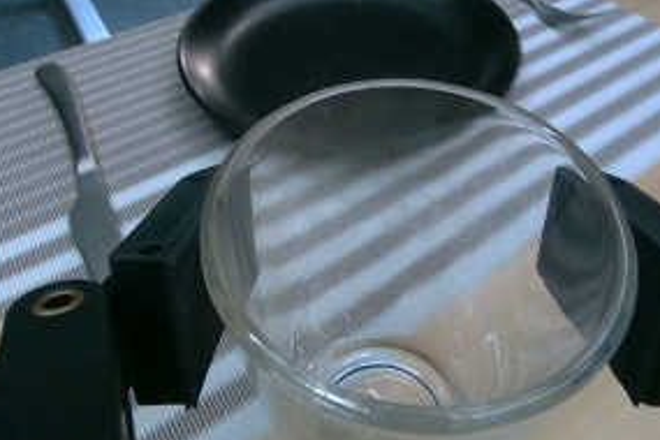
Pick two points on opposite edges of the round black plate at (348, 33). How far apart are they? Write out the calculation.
Real span ≈ 21.1 cm
Opposite edges: (176, 62), (504, 12)
Apparent span = √((504 - 176)² + (62 - 12)²) = 332 px
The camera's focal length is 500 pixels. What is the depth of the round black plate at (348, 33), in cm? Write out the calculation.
Distance from the camera = focal length · real span / apparent span = 500 · 21.1 / 332 = 31.8 cm
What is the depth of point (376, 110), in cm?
10.2
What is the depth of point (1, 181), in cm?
27.3
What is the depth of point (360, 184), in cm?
11.8
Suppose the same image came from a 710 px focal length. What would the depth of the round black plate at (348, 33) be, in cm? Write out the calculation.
Distance from the camera = focal length · real span / apparent span = 710 · 21.1 / 332 = 45.1 cm
